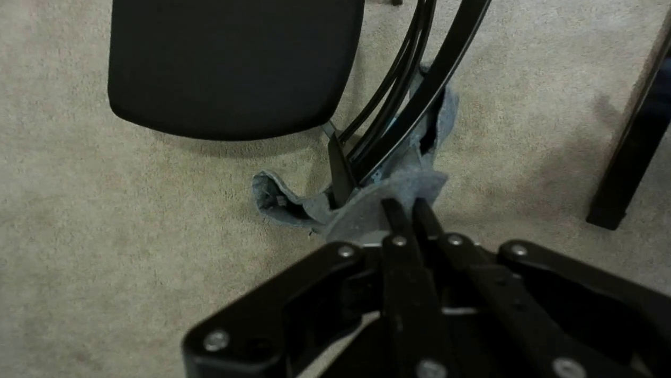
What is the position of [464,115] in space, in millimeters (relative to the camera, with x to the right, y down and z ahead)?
(354, -203, 1068)

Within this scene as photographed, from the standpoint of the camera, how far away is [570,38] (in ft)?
3.298

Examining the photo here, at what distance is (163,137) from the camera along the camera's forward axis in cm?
120.0

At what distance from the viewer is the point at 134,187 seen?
123.6 centimetres

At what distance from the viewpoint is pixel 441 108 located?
0.256 meters

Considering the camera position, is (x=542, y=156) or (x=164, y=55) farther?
(x=542, y=156)

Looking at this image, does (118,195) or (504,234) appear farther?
(118,195)

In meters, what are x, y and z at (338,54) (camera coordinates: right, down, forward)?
(0.005, -0.226, 0.654)

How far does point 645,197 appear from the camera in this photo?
1.032 m

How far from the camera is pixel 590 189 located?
104.9 centimetres

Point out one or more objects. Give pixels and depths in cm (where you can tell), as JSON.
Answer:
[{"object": "chair seat", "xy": [234, 68], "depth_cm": 65.7}, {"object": "grey strap", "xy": [356, 216]}]

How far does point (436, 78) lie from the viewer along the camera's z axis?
0.847ft

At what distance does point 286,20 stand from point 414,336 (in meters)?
0.651

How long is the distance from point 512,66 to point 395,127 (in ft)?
3.018

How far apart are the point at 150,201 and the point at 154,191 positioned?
38mm

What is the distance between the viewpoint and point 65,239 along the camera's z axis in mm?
1296

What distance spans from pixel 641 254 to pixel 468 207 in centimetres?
47.4

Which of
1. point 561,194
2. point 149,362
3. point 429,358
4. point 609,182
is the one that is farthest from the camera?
point 149,362
